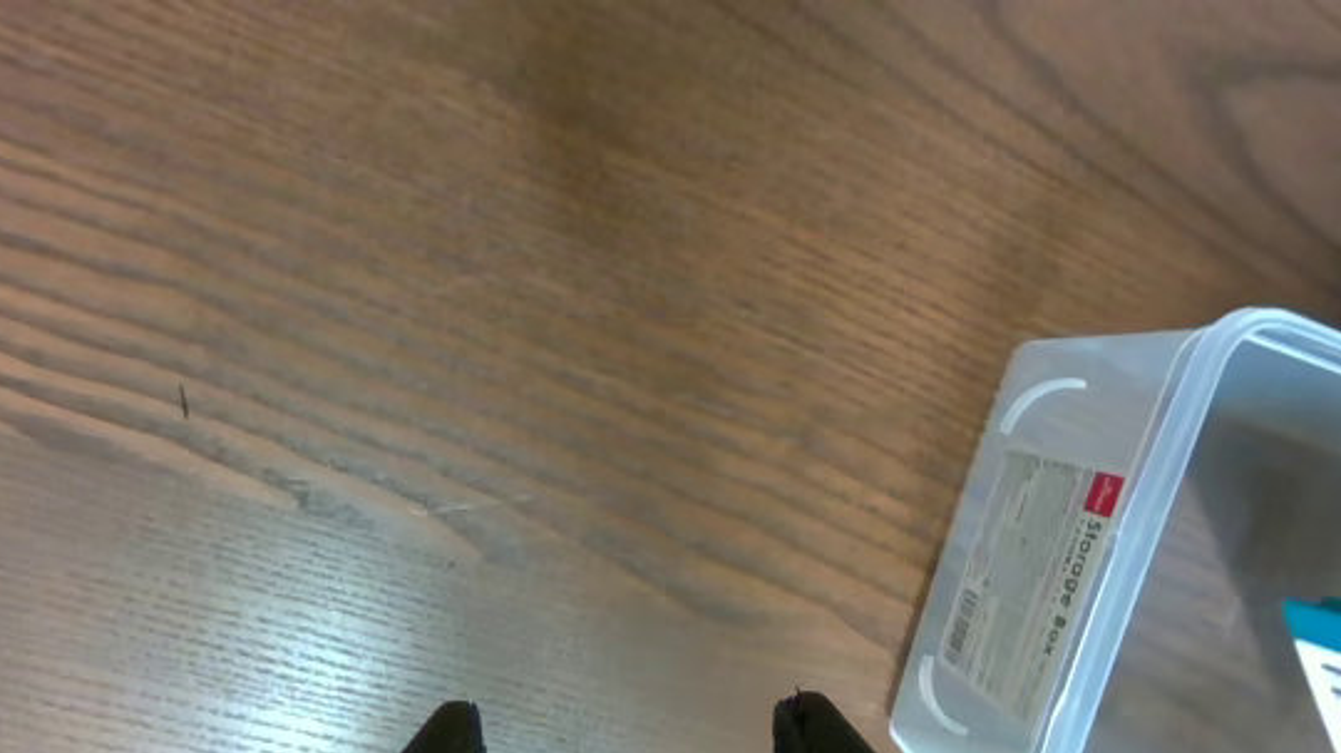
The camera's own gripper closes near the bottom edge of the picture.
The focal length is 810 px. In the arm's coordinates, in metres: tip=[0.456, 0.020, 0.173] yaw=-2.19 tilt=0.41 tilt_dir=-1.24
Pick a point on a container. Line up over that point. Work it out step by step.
Container: pixel (1215, 475)
Where the gripper would land: (534, 482)
Offset right in the image ≈ 0.277 m
Offset up in the image ≈ -0.005 m
Image right, in the arm's axes = (cos(yaw), sin(yaw)) = (cos(-2.19), sin(-2.19)) = (-0.580, -0.814)
Image up, in the arm's axes = (-sin(yaw), cos(yaw)) = (0.814, -0.580)
Move = offset right · image right + offset up · image up = 0.277 · (-0.580, -0.814) + (-0.005) · (0.814, -0.580) = (-0.165, -0.223) m
Goal = tip + move = (0.456, 0.020) + (-0.165, -0.223) = (0.291, -0.203) m
Distance to move = √((-0.165)² + (-0.223)²) = 0.277 m
Lined up already (within 0.02 m)? 0.277 ≥ 0.02, so no
